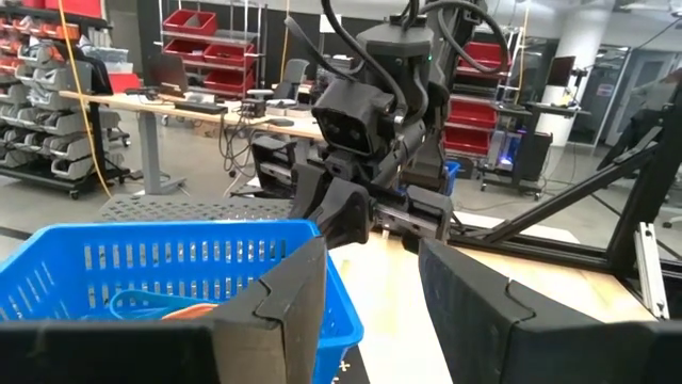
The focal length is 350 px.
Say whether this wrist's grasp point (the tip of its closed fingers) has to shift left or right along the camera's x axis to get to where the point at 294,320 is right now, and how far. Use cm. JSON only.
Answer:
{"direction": "left", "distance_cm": 2.0}

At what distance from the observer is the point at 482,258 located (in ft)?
2.018

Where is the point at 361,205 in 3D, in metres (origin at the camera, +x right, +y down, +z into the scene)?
(0.013, 0.007, 0.255)

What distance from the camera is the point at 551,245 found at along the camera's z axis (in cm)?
65.3

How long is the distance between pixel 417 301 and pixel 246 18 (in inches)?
186.29

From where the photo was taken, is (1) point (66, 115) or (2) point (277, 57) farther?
(2) point (277, 57)

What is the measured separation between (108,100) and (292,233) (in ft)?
7.713

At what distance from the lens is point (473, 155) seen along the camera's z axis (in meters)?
4.134

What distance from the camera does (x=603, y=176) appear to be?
0.560 metres

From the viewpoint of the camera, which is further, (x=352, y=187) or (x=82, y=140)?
(x=82, y=140)

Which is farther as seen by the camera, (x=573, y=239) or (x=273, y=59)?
(x=273, y=59)

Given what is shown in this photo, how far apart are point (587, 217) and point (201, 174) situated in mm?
3600

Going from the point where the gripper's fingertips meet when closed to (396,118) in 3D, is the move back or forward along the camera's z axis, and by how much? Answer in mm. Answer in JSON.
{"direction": "forward", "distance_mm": 139}

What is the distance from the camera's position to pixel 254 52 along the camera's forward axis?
14.556 ft

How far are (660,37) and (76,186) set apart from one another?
20.641ft

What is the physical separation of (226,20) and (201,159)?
2022mm

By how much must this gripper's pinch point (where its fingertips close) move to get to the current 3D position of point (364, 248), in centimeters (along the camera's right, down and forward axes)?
(2.7, 7.4, 50.0)

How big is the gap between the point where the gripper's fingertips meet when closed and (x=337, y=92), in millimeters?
172

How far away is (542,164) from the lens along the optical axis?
3642mm

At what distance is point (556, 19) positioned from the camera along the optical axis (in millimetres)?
4224

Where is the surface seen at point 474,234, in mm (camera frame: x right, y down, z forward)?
(246, 73, 647)

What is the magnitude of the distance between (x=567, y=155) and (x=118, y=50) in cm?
484.3

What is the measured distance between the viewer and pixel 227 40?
432.6cm

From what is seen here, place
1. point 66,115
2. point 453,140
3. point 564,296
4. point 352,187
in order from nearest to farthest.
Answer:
point 352,187
point 564,296
point 66,115
point 453,140

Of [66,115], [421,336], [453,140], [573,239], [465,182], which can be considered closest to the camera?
[421,336]

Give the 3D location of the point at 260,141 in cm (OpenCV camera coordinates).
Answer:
(-7.3, -4.7, 30.4)

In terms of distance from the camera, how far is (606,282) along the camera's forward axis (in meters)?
0.587
